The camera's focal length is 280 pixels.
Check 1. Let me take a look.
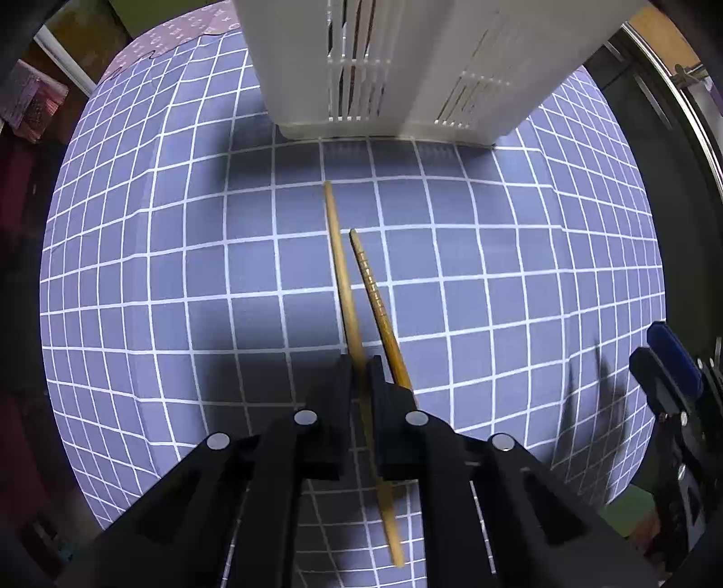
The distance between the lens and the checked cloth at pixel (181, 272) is 126 mm.
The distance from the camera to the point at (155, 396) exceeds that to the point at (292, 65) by 45 mm.
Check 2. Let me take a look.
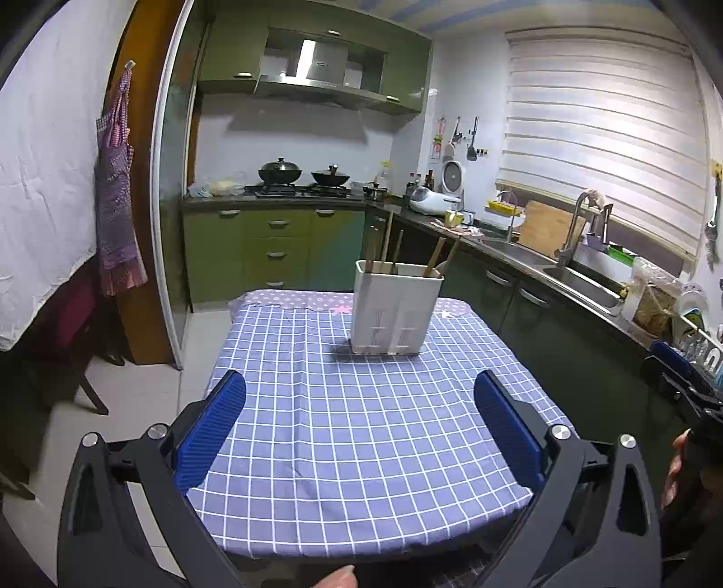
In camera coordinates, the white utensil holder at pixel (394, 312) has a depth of 468 mm.
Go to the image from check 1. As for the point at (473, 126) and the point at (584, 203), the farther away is the point at (584, 203).
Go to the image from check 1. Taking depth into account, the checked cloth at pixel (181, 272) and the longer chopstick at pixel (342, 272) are 87 mm apart.
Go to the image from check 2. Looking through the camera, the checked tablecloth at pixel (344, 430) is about 343 mm away.
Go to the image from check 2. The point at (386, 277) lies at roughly 434 mm from the camera.
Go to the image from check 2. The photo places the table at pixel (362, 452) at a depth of 312 mm.
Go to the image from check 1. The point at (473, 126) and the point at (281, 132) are 104 mm apart.
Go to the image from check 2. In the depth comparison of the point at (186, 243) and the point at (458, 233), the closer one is the point at (458, 233).
